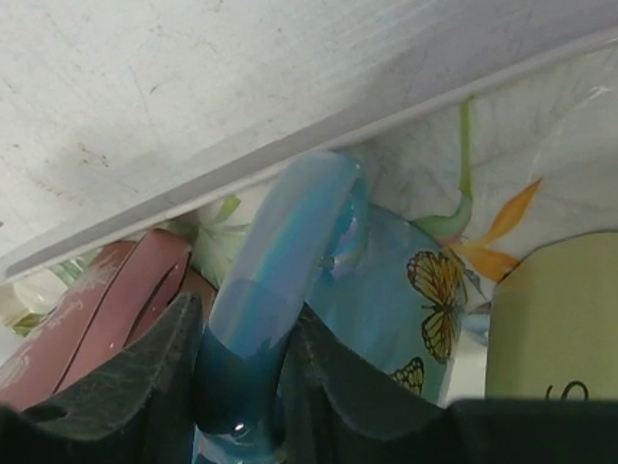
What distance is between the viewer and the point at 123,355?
0.10m

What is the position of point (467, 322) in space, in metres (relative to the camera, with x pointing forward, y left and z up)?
(0.220, -0.059, -0.034)

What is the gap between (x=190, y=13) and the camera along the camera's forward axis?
0.553 ft

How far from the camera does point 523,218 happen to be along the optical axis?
0.579 feet

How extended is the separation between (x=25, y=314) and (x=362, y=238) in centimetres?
32.4

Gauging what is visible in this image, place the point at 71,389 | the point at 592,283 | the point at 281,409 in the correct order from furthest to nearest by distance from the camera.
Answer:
the point at 592,283
the point at 281,409
the point at 71,389

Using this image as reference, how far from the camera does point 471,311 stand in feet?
0.71

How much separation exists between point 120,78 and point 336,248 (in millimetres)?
103

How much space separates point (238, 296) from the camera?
122 millimetres

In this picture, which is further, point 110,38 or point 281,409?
point 110,38

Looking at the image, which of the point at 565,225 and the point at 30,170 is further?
the point at 30,170

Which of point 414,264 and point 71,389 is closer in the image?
point 71,389

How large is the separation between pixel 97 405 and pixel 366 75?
0.12 m

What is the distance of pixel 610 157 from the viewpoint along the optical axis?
6.04 inches

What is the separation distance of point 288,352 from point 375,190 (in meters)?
0.09

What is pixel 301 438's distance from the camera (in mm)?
88

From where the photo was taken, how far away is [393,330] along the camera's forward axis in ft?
0.55

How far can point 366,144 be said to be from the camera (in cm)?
17.8

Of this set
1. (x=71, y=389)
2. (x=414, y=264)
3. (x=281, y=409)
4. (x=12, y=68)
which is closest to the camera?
(x=71, y=389)

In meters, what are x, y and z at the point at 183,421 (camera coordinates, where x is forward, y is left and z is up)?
(0.101, 0.023, -0.035)

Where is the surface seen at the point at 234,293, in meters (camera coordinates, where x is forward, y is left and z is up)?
(0.122, 0.016, -0.013)

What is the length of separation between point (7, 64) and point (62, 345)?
0.12 metres

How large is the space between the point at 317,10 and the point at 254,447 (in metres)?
0.11
